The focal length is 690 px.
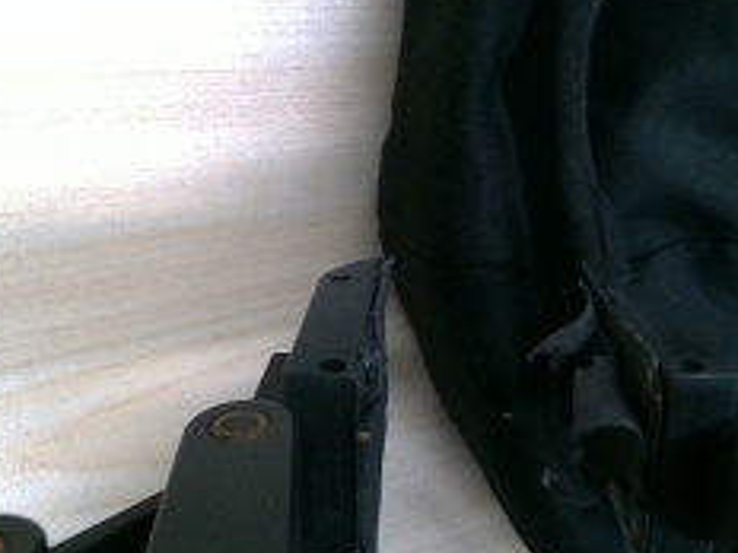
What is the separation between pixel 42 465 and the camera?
0.426 ft

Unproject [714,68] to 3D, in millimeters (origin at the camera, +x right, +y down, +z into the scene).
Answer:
(60, -36, 115)

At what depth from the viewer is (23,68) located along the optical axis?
130 mm

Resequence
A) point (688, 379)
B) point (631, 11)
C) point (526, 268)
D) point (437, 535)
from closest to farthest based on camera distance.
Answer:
1. point (688, 379)
2. point (526, 268)
3. point (631, 11)
4. point (437, 535)

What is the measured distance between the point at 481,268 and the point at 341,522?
44mm

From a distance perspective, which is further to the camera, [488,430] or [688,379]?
[488,430]

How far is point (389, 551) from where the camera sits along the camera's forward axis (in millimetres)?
151

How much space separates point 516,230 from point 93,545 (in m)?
0.07

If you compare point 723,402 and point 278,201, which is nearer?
point 723,402

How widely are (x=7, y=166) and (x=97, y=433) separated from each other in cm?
5.1

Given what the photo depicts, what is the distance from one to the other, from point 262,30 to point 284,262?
48mm

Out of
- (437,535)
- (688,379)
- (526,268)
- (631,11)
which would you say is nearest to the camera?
(688,379)

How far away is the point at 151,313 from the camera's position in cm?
13.6

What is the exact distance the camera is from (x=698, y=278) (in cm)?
11.4

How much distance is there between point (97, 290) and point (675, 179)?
0.11 metres

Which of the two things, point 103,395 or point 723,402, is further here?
point 103,395

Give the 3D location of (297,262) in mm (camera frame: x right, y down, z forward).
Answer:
(-14, -3, 145)

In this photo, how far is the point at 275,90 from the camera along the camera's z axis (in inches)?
5.67

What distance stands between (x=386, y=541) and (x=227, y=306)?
0.06m

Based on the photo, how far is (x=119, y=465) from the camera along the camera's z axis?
13.4 cm

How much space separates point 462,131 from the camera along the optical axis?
0.328ft

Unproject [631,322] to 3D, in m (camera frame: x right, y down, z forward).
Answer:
(0.033, 0.006, 0.085)

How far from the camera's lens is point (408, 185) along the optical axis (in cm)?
11.8
